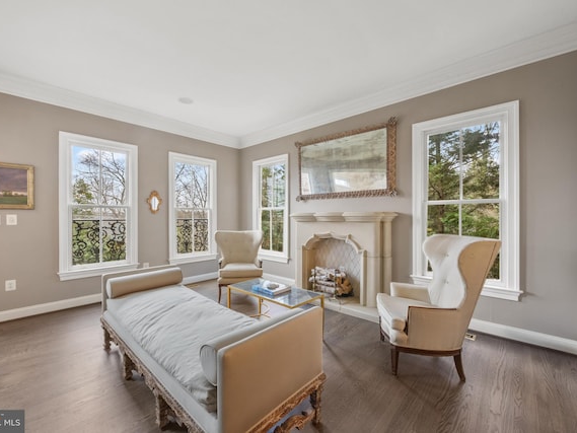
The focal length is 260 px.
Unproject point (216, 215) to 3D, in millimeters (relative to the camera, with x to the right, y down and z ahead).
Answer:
(-1391, -22, 4845)

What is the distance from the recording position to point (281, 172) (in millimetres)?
4626

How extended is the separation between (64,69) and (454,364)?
4.67 metres

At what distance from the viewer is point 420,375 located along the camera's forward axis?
1982 mm

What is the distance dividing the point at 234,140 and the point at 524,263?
15.3ft

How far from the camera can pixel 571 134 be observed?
2313 millimetres

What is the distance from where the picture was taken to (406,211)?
3202 millimetres

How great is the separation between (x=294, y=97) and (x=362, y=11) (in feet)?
5.07

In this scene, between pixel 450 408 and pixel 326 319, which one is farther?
pixel 326 319

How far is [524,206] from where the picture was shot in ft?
8.25

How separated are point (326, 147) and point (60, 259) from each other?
3.89 metres

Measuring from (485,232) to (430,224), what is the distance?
0.51 metres

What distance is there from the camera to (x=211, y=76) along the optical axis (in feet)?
9.51

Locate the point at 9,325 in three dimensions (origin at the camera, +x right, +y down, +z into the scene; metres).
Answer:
(-3.06, 1.19, 2.69)

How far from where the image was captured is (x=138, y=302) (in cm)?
205

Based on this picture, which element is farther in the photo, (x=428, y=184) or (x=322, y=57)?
(x=428, y=184)

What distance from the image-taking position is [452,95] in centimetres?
289

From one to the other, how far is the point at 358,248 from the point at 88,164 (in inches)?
150

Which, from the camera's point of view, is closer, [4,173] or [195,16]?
[195,16]

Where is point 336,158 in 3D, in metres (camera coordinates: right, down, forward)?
(0.69, -0.86, 3.83)

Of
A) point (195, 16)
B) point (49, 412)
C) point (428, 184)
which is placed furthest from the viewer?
point (428, 184)

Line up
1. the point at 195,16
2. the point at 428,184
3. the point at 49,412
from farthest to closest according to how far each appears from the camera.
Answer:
1. the point at 428,184
2. the point at 195,16
3. the point at 49,412

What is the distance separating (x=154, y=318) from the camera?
69.7 inches
